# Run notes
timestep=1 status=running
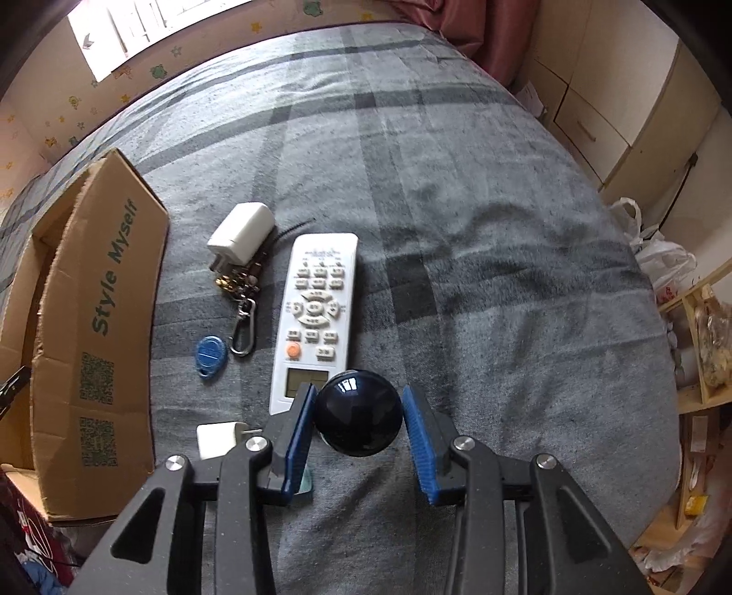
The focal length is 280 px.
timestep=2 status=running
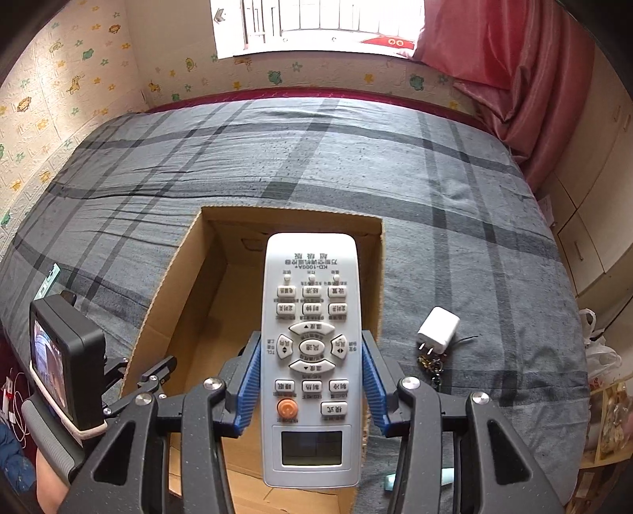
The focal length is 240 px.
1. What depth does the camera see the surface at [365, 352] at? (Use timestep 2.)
Roughly 10.1 cm.
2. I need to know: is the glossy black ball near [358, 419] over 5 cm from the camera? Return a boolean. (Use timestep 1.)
true
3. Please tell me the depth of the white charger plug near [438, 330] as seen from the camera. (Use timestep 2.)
Close to 26.9 cm.
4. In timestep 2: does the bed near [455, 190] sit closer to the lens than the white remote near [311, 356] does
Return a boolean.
false
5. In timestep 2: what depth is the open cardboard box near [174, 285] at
About 23.1 cm.
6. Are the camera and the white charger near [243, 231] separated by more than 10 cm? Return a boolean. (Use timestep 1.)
true
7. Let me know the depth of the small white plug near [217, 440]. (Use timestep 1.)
It's about 14.9 cm away.
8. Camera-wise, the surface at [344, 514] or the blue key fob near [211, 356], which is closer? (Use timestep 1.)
The closer one is the surface at [344, 514].
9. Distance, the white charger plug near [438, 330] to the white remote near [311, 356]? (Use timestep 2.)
Somewhere around 23.1 cm.
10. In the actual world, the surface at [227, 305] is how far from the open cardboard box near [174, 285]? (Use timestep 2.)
Looks like 10.1 cm.
